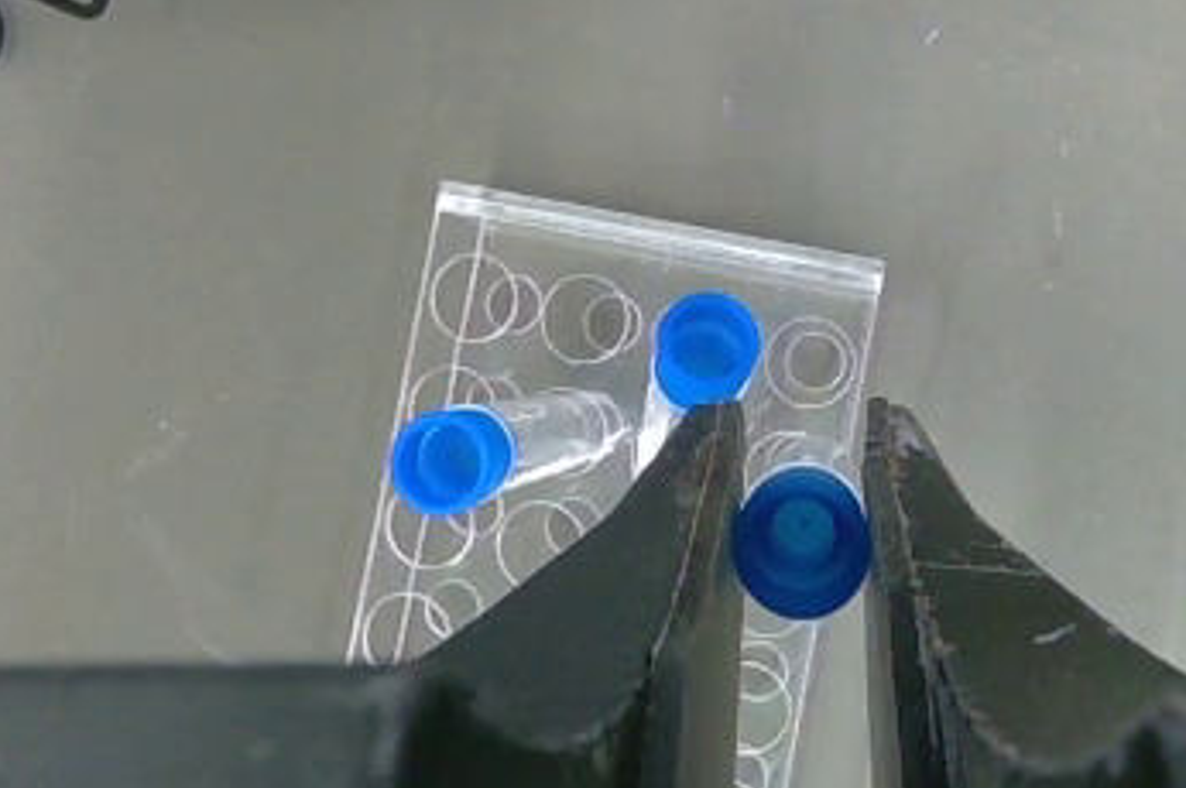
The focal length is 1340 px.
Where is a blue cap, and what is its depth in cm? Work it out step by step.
Position in the image: (803, 525)
Endpoints: (802, 467), (802, 618)
Size in pixels = 618 − 467 = 151 px
Physical size ≈ 1.5 cm
Distance from the camera = focal length × physical size / size in pixels = 1340 × 1.5 / 151 = 13.3 cm
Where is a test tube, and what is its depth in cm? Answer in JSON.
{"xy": [454, 457], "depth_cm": 16.1}
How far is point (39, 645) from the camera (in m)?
0.253
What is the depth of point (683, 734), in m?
0.075
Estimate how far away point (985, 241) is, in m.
0.252
